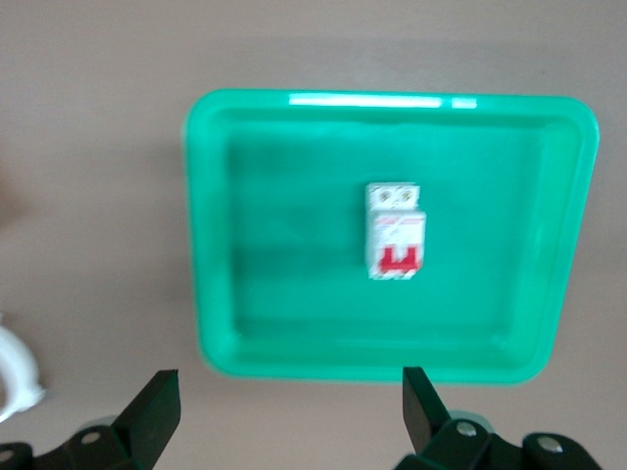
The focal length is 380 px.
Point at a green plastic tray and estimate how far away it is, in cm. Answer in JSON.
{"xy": [284, 162], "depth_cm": 33.7}
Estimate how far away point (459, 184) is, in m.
0.34
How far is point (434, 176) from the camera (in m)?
0.34
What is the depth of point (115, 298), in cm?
37.9
